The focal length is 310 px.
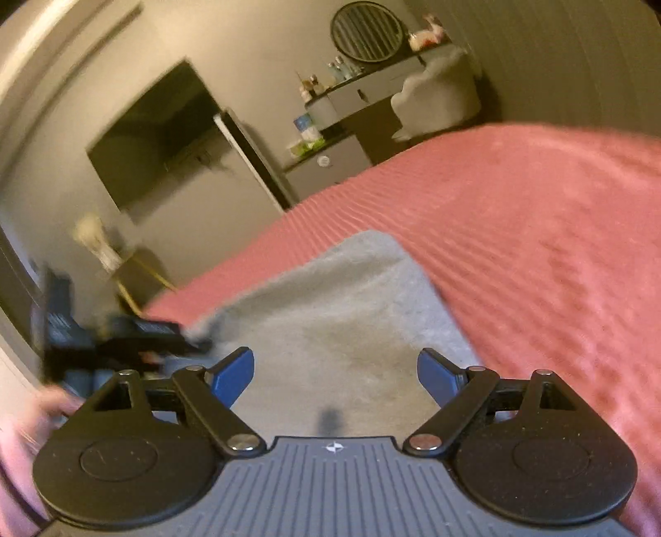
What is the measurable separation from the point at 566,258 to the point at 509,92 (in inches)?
52.62

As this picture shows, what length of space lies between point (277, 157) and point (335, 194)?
1.30m

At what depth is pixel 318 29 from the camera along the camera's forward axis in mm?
1358

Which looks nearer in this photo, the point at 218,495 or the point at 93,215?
the point at 218,495

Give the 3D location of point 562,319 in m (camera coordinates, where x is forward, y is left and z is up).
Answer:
(0.152, -0.143, -0.024)

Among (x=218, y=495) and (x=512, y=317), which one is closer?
(x=218, y=495)

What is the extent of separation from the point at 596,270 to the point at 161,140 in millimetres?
2098

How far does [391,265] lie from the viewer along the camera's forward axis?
26.2 cm

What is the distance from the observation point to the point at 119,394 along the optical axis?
72 millimetres

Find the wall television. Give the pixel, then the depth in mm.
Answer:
(153, 136), 1543 mm

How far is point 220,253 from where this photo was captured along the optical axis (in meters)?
2.00

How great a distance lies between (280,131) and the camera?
5.390 ft

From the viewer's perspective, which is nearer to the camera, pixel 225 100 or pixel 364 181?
pixel 364 181

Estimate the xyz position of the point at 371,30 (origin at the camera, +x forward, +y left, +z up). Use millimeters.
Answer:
(1344, -216, 1476)

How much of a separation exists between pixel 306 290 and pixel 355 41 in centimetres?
179.0

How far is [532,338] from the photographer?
0.518 feet

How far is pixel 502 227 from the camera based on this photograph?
0.825 ft

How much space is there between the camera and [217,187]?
5.911ft
